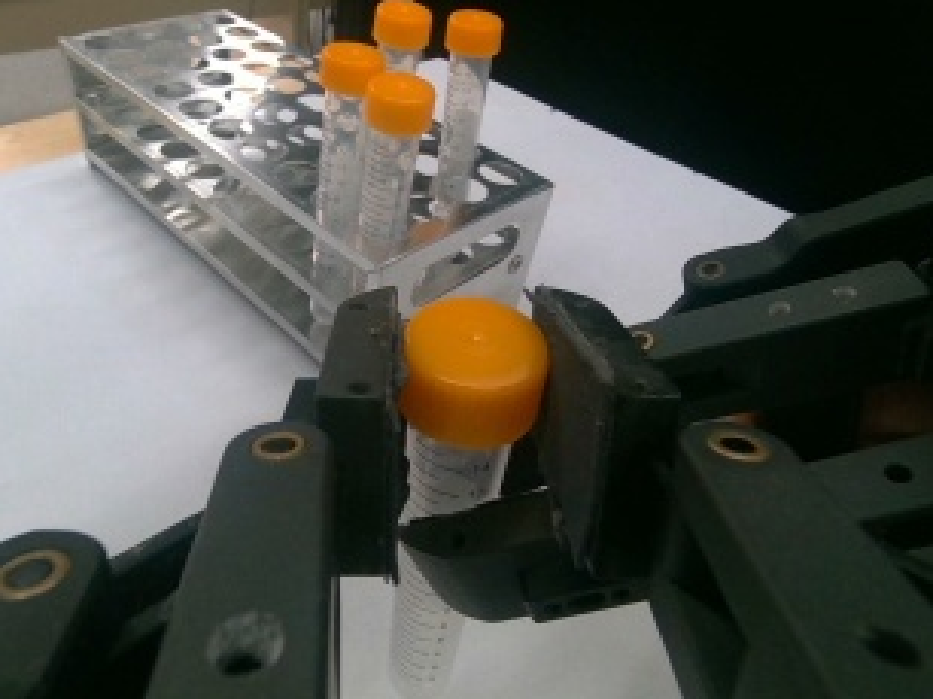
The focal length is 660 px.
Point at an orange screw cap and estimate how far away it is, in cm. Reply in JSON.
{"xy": [475, 344], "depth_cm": 8.8}
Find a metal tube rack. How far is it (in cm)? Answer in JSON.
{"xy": [199, 92], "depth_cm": 30.5}
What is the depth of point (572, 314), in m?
0.090
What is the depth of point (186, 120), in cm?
28.6
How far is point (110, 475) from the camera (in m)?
0.232
